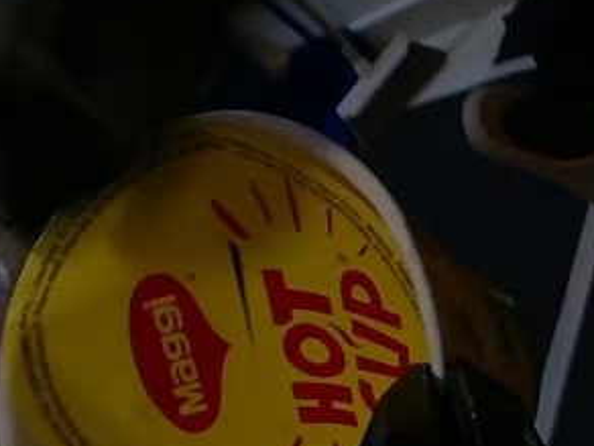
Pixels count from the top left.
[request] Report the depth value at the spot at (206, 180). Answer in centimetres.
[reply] 14.6 cm
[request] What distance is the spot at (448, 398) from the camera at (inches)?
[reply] 3.6 in
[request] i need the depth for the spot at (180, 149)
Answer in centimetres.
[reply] 14.5 cm
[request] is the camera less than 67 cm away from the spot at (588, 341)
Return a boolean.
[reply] false
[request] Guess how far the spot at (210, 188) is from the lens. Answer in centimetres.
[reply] 14.7 cm
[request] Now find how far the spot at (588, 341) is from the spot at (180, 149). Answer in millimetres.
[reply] 812 mm
